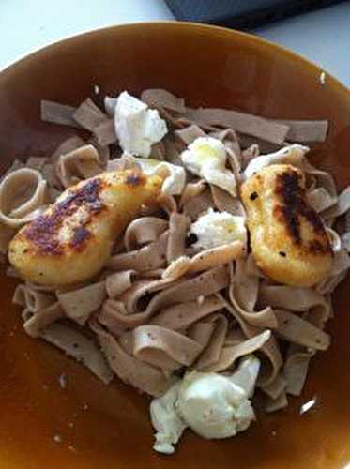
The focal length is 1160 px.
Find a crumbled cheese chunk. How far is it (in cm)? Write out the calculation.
Pixel: (135, 124)
Opposite edges: (116, 98), (150, 152)
Size in the image = sqrt((150 - 116)^2 + (152 - 98)^2) = 64 px
Actual size ≈ 3.6 cm
Distance = focal length * actual size / size in the image = 1160 * 3.6 / 64 = 65.2 cm
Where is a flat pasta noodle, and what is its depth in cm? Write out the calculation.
Pixel: (240, 123)
Opposite edges: (187, 110), (286, 134)
Size in the image = sqrt((286 - 187)^2 + (134 - 110)^2) = 102 px
Actual size ≈ 6.1 cm
Distance = focal length * actual size / size in the image = 1160 * 6.1 / 102 = 69.4 cm
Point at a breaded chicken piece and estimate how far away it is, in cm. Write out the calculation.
Pixel: (80, 228)
Opposite edges: (22, 275), (159, 177)
Size in the image = sqrt((159 - 22)^2 + (275 - 177)^2) = 168 px
Actual size ≈ 8.9 cm
Distance = focal length * actual size / size in the image = 1160 * 8.9 / 168 = 61.5 cm
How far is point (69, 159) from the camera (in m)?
0.659
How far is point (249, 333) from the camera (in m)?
0.618
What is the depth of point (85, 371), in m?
0.616
